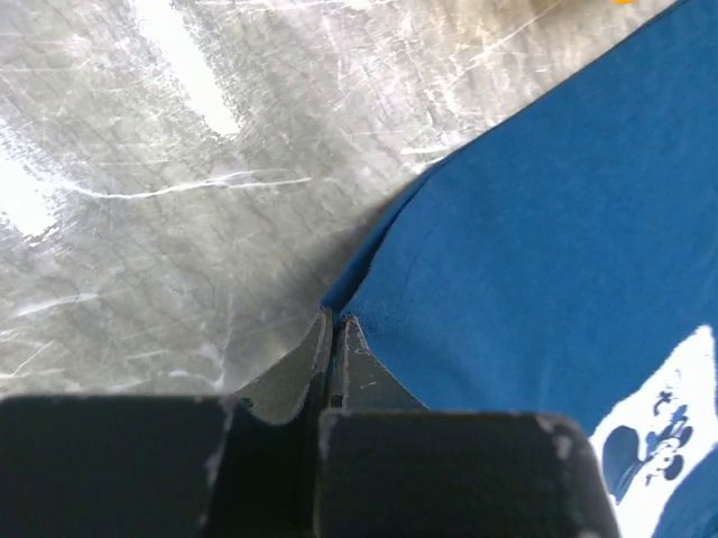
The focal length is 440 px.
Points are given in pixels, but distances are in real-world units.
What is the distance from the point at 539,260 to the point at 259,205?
0.575 feet

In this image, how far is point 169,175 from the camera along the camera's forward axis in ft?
0.56

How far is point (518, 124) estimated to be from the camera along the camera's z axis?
0.24 meters

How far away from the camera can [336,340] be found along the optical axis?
125mm

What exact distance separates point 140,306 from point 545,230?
0.23 meters

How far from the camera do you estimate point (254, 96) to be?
177 millimetres

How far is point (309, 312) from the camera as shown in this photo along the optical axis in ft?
0.70

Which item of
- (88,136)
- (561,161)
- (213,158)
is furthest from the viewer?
(561,161)

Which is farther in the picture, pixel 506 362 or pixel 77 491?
pixel 506 362

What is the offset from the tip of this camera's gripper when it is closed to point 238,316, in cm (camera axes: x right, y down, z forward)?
(-4.8, 0.2, 4.8)

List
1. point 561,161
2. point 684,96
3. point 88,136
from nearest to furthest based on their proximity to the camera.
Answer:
point 88,136, point 561,161, point 684,96

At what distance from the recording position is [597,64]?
0.25m

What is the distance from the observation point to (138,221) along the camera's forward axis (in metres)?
0.17

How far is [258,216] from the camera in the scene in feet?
0.62

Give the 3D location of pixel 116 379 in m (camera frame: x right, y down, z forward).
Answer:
(-0.100, 0.045, 0.181)

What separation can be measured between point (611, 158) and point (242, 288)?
0.24 meters

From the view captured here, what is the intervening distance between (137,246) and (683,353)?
429 millimetres

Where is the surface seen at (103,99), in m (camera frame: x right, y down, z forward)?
(-0.090, -0.062, 0.155)

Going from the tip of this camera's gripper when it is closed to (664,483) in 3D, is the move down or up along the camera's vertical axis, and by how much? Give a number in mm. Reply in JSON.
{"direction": "down", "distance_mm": 187}

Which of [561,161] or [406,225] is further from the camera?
[561,161]

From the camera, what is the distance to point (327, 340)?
0.12m

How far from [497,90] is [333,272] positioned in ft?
0.42

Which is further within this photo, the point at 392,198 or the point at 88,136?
the point at 392,198

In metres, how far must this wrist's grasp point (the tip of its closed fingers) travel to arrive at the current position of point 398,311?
0.08

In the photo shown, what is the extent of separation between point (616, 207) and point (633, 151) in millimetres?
37

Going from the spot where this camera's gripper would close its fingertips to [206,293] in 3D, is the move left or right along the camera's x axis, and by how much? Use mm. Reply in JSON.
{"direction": "left", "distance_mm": 59}

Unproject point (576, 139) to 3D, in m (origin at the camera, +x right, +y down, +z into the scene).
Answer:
(0.130, -0.079, 0.259)
